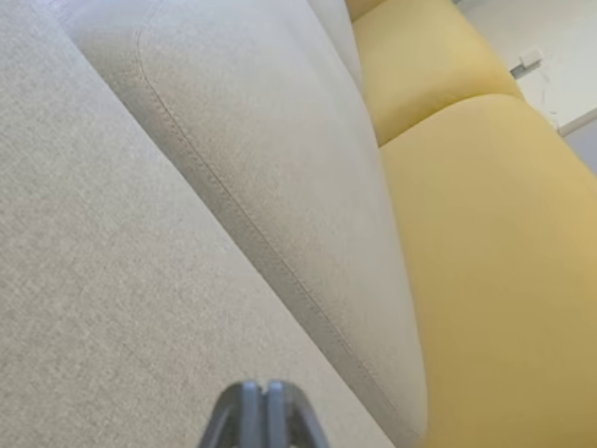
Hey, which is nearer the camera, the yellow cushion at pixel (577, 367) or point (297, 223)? Should be point (297, 223).
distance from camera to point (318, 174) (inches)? I'd say 31.9in.
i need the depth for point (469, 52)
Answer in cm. Estimated at 192.3cm.
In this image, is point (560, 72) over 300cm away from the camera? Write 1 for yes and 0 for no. 0
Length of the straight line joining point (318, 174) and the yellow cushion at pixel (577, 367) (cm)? They're about 37.9cm apart.
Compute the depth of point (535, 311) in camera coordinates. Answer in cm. About 95.4cm from the camera.
